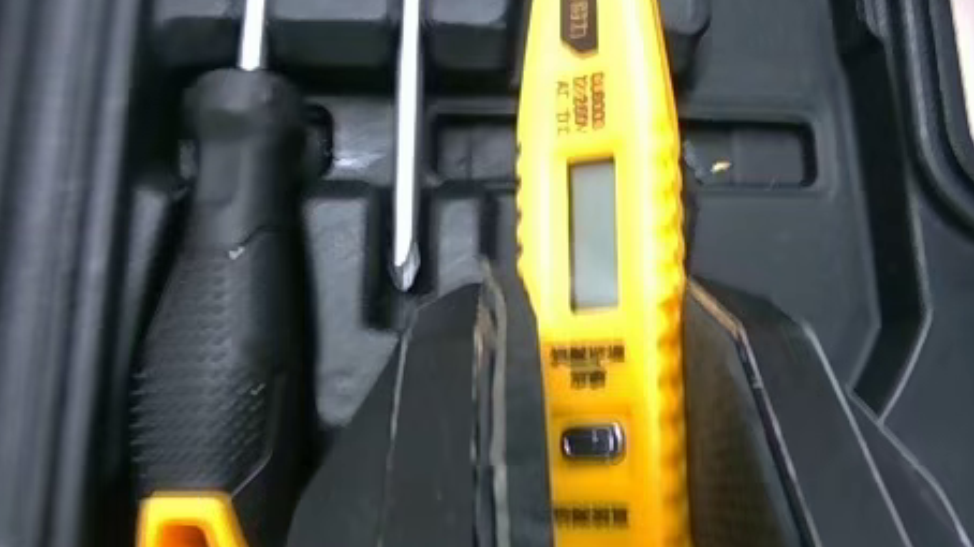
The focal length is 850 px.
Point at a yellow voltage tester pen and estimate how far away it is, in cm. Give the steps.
Position in the image: (595, 318)
Edge pixels: (515, 234), (685, 228)
Size in the image = sqrt((685 - 515)**2 + (234 - 228)**2) = 170 px
Real size ~ 1.9 cm
Depth = focal length * real size / size in the image = 850 * 1.9 / 170 = 9.5 cm
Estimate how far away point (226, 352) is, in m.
0.130
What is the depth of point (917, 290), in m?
0.143
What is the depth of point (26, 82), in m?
0.138
